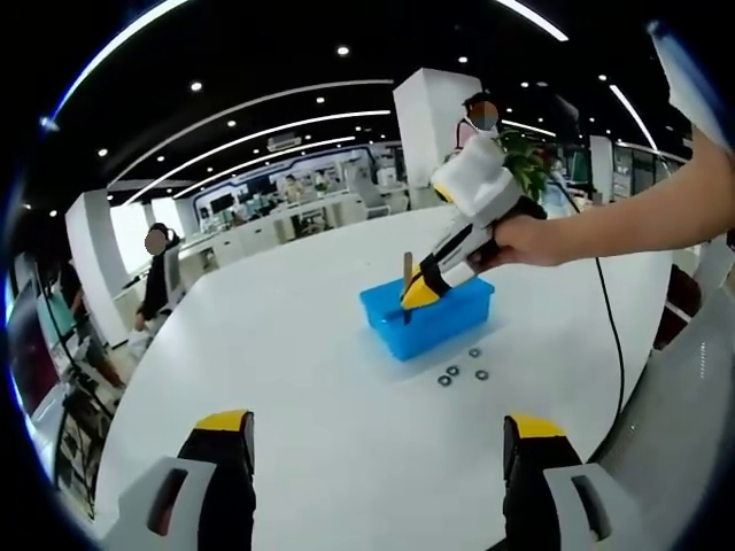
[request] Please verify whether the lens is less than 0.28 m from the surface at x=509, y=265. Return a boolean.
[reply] false
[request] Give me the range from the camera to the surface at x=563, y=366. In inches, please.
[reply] 9.1 in
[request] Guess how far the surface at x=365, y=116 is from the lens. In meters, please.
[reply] 4.037 m
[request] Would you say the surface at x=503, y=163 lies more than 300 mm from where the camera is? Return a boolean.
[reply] false
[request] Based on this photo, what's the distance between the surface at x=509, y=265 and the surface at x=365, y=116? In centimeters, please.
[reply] 519.4 cm
